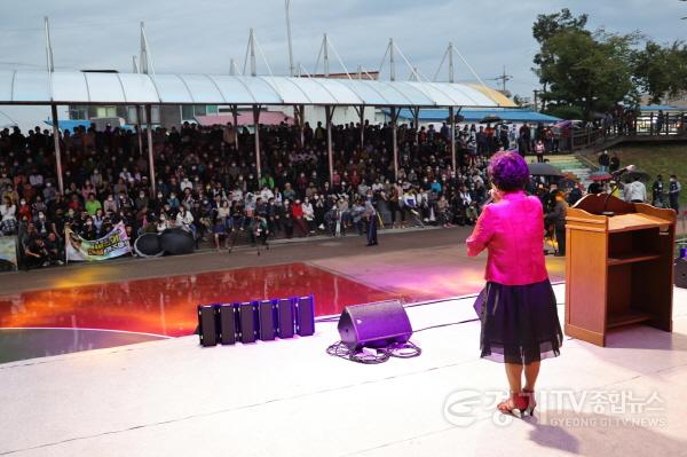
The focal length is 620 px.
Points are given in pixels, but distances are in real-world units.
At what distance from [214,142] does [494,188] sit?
18578 mm

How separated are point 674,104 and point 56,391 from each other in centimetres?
6584

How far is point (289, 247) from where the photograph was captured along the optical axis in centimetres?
1708

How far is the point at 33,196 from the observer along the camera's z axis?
55.6ft

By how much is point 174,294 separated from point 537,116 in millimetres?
30591

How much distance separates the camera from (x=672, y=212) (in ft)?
20.4

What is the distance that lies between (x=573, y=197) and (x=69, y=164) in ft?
48.3

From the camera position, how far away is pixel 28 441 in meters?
4.55

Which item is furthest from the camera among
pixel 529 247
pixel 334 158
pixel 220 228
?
pixel 334 158

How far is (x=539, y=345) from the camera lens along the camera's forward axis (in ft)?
14.6

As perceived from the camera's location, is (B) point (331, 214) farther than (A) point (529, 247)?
Yes

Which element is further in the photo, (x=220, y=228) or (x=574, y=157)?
(x=574, y=157)

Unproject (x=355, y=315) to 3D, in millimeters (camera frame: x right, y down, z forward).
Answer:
(124, 896, 6430)

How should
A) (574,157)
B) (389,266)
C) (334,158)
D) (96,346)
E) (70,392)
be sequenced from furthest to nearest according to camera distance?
1. (574,157)
2. (334,158)
3. (389,266)
4. (96,346)
5. (70,392)

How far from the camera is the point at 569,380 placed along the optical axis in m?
5.25

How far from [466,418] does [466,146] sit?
23.4 m

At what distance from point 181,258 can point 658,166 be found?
2406 cm

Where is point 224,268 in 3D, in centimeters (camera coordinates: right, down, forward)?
(-265, 90, 1395)

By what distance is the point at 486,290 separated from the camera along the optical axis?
4.64 metres

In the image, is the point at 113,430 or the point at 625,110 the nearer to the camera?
the point at 113,430

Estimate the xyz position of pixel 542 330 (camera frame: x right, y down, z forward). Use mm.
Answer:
(1416, 726, 4453)

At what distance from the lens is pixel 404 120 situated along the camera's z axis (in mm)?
41250

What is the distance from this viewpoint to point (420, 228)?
806 inches
